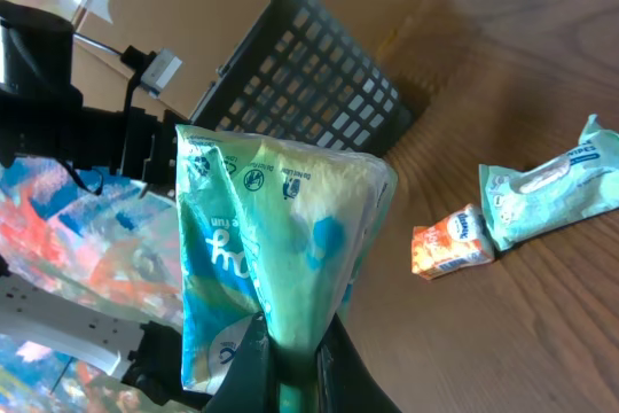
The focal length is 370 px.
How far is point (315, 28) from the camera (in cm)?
49.4
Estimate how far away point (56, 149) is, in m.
0.333
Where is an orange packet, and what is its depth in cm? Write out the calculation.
Location: (451, 244)
Edge pixels: (412, 255), (485, 231)
Size in pixels = √((485 - 412)² + (255 - 231)²) = 77 px
Actual size ≈ 7.2 cm
Depth = focal length × actual size / size in pixels = 370 × 7.2 / 77 = 34.6 cm
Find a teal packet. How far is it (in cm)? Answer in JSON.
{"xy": [593, 179], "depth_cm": 26.1}
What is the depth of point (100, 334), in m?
0.499
